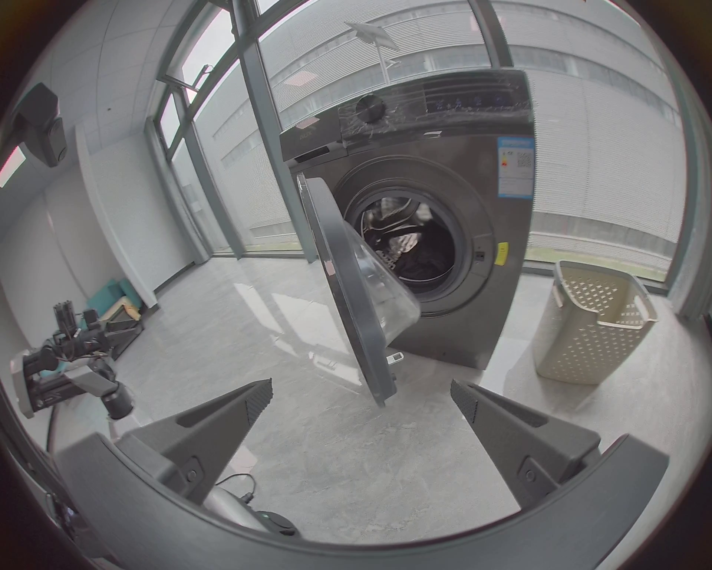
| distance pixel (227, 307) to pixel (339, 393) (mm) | 1276 |
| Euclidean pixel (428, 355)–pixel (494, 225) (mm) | 526 |
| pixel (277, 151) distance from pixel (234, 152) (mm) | 785 |
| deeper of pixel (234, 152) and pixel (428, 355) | pixel (234, 152) |
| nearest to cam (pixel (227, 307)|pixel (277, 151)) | pixel (277, 151) |
